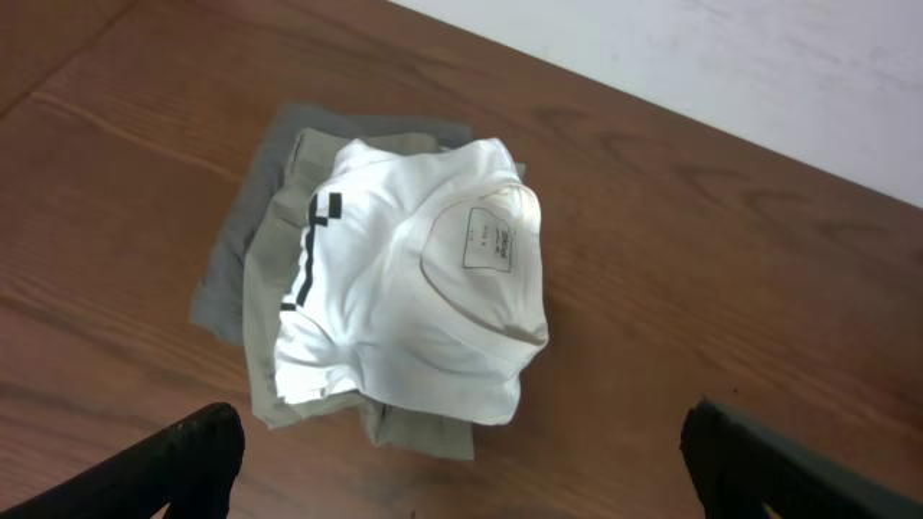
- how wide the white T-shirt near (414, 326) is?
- 190 mm.
